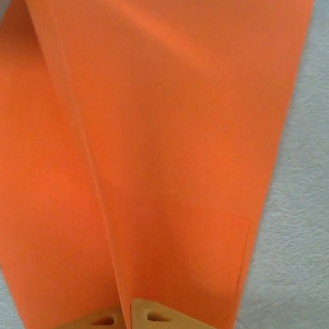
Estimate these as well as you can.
is the sheet near (177,137) left of the jaws
A: Yes
B: No
-> B
How much more forward travel do the fingers need to be level with the sheet near (177,137)?
A: 3.1 centimetres
B: 11.9 centimetres
C: 6.1 centimetres
-> A
gripper cam: up or down to line up with the sheet near (177,137)?
A: up
B: down
-> A
